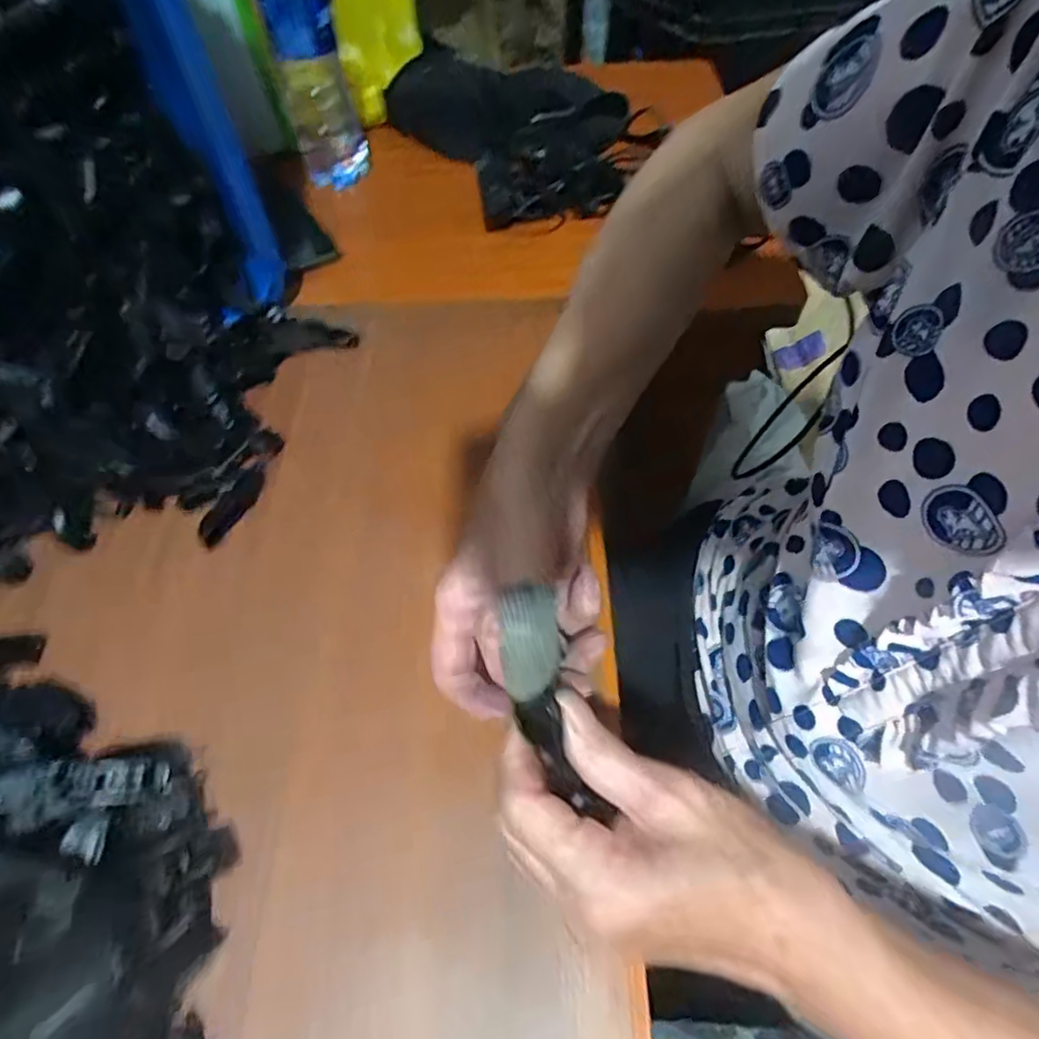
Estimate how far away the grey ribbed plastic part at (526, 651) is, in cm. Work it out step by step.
Endpoints: (523, 584), (534, 700)
Physical size ≈ 4.8 cm
Size in pixels = sqrt((534 - 523)^2 + (700 - 584)^2) = 117 px
Focal length ≈ 610 px
Distance from the camera = focal length * physical size / size in pixels = 610 * 4.8 / 117 = 25.0 cm
